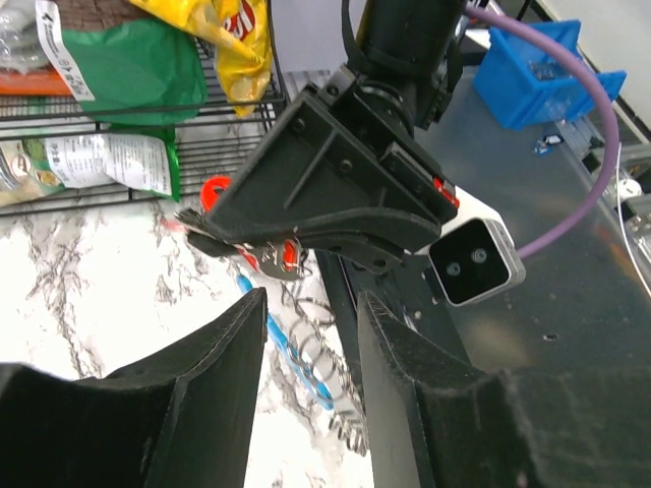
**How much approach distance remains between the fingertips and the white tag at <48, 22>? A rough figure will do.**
29 centimeters.

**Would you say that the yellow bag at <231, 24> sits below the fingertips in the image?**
No.

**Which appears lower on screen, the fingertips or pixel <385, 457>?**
Pixel <385, 457>.

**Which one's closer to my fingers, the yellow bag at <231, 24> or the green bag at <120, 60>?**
The green bag.

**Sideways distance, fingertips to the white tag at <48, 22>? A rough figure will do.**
Left: 24 centimeters.

